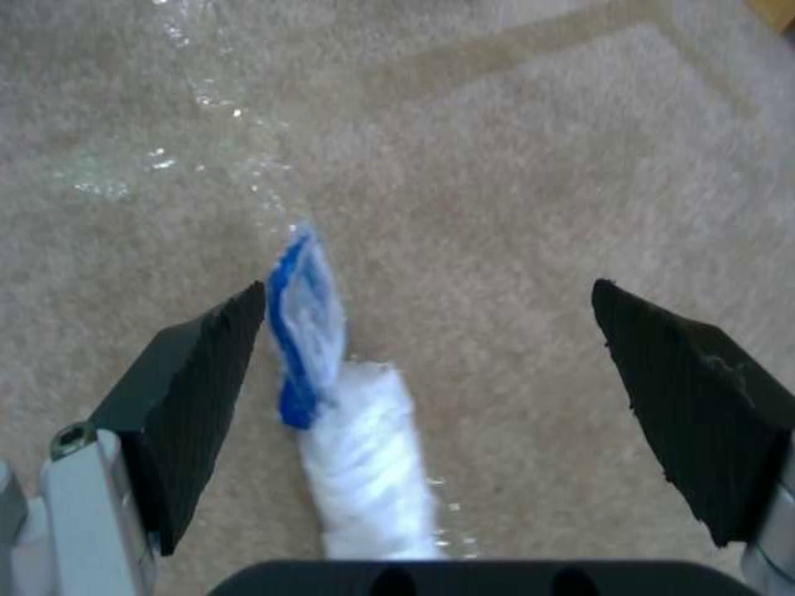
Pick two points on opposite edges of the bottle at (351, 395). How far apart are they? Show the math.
Physical span ≈ 6.6 cm
Opposite edges: (281, 418), (403, 379)
Apparent span = √((403 - 281)² + (418 - 379)²) = 128 px
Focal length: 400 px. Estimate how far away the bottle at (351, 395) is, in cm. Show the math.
Depth = focal length · physical span / apparent span = 400 · 6.6 / 128 = 20.6 cm
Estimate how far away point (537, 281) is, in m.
0.32
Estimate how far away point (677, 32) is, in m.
0.51
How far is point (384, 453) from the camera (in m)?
0.20
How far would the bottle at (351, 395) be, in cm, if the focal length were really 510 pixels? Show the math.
Depth = focal length · physical span / apparent span = 510 · 6.6 / 128 = 26.3 cm
